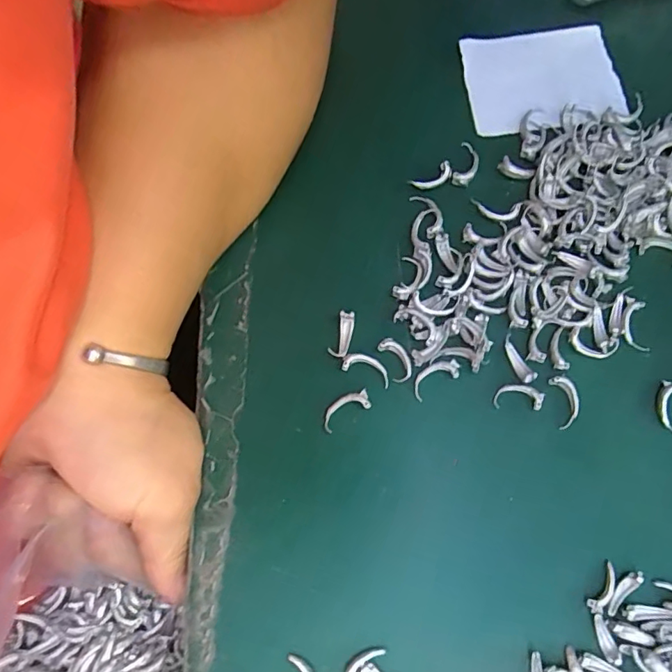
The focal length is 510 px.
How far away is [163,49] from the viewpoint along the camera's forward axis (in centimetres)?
20.0

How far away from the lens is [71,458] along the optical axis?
19.1 cm

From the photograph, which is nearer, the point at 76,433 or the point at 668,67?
the point at 76,433

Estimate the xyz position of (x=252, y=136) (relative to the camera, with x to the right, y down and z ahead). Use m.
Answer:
(-0.031, -0.079, 0.227)

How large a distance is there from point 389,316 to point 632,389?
113mm

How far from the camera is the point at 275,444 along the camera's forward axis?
0.722ft

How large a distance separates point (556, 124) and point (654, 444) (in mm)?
161

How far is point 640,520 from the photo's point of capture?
0.629ft

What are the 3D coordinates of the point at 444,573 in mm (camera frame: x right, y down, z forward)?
(45, 99, 197)

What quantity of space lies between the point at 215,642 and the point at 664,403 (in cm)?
21.1

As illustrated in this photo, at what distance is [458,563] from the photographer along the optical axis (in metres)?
0.197

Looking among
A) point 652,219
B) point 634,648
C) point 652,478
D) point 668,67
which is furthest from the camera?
point 668,67

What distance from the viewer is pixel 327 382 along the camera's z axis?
227 millimetres

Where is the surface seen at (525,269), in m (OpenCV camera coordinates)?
(0.087, -0.029, 0.226)

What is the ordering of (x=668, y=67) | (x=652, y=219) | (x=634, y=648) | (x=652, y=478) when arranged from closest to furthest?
(x=634, y=648)
(x=652, y=478)
(x=652, y=219)
(x=668, y=67)

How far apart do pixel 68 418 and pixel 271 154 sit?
13.3cm

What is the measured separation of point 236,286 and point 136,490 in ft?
0.318

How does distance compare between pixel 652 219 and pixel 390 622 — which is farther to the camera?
pixel 652 219

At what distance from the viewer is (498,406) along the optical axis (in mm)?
213

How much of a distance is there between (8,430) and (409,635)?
0.157 meters

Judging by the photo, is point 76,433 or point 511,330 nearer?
point 76,433

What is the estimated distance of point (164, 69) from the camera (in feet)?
0.666

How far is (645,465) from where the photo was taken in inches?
7.78
